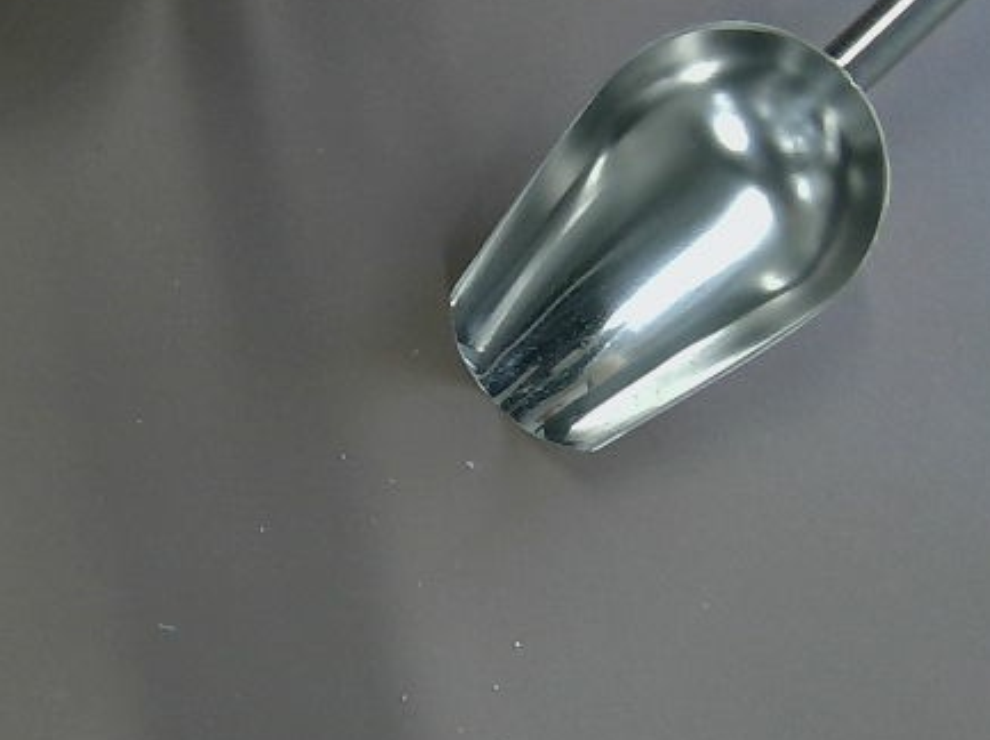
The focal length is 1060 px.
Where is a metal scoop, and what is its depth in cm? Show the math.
Location: (680, 238)
Edge pixels: (698, 27), (884, 213)
Span in the image = √((884 - 698)² + (213 - 27)²) = 263 px
Physical span ≈ 8.0 cm
Depth = focal length × physical span / span in the image = 1060 × 8.0 / 263 = 32.2 cm
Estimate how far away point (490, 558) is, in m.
0.360
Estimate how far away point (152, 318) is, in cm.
36.6
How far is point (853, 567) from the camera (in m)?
0.355
